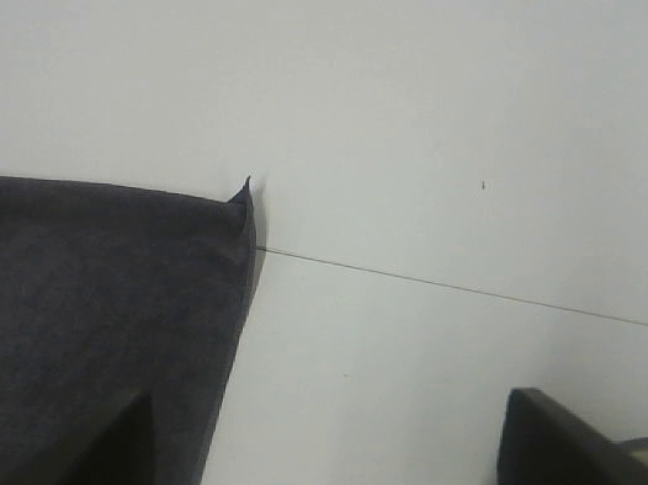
sideways move needed to align with the towel at 69,308?
Options: left by 18.3 centimeters | right by 18.3 centimeters
left by 18.3 centimeters
Given the gripper's current pointing direction, how far ahead of the fingertips is the towel at 69,308?
Options: 32.1 centimeters | 19.1 centimeters
32.1 centimeters
